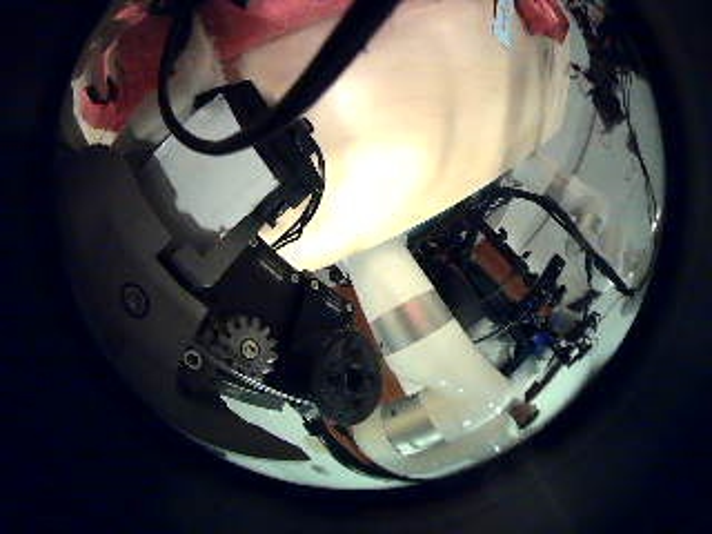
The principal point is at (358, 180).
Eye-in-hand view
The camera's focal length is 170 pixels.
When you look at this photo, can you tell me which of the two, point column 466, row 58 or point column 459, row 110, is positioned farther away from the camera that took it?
point column 459, row 110
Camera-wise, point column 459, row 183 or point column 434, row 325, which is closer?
point column 434, row 325
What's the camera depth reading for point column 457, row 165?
around 6.9 inches
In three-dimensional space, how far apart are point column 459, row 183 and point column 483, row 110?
around 3.8 inches
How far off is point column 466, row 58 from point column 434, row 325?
around 10.1 inches
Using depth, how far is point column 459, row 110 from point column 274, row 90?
around 5.9 inches
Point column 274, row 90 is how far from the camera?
around 3.1 inches
